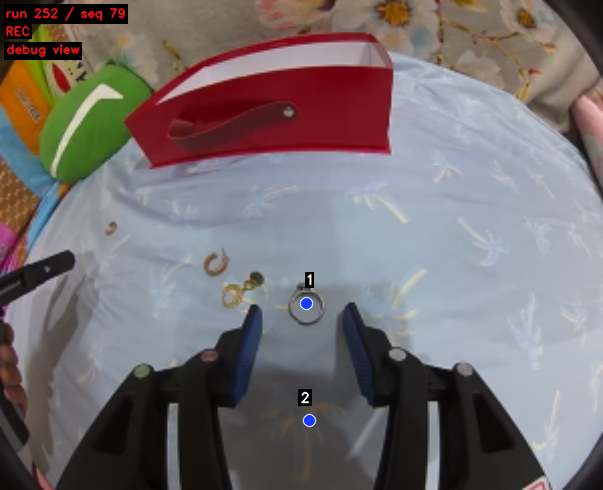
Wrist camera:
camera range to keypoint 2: 9.6 centimetres
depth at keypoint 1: 13.4 centimetres
